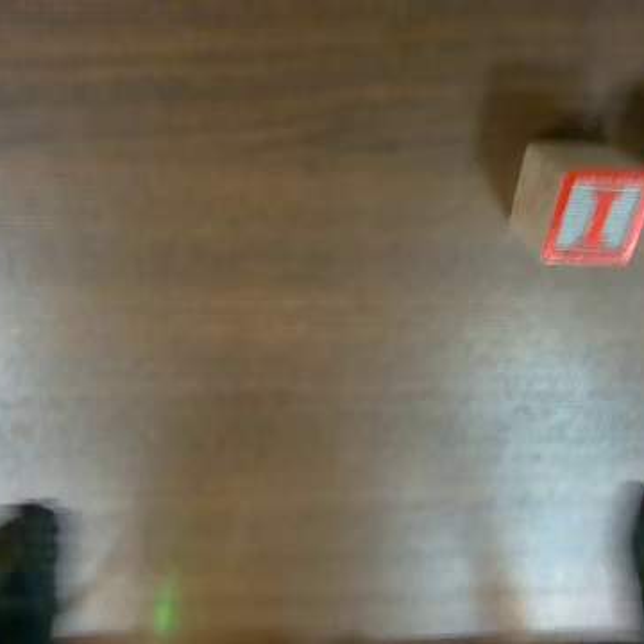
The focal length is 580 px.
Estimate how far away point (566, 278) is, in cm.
22.3
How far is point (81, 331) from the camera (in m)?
0.222
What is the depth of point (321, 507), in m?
0.284
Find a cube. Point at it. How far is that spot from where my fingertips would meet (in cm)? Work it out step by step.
Where the fingertips would meet: pixel (321, 528), depth ≈ 9.5 cm
Cube: pixel (585, 188), depth ≈ 17.1 cm
Forward = object depth - fingertip depth = 17.1 - 9.5 = 7.6 cm
Right of the fingertips ≈ 7.7 cm
Down from the fingertips ≈ -7.3 cm
Straight-line distance = sqrt(forward^2 + right^2 + down^2) = sqrt(7.6^2 + 7.7^2 + (-7.3)^2) = 13.1 cm
